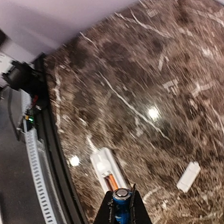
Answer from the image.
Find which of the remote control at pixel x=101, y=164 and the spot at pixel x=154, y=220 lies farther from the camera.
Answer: remote control at pixel x=101, y=164
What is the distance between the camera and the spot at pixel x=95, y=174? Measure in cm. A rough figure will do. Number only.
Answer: 35
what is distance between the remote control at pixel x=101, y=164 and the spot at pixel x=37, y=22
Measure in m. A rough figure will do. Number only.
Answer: 0.57
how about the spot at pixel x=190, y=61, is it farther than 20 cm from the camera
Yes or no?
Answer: yes
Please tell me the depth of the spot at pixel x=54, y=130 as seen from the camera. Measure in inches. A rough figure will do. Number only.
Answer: 18
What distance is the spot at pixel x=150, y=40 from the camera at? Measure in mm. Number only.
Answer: 454
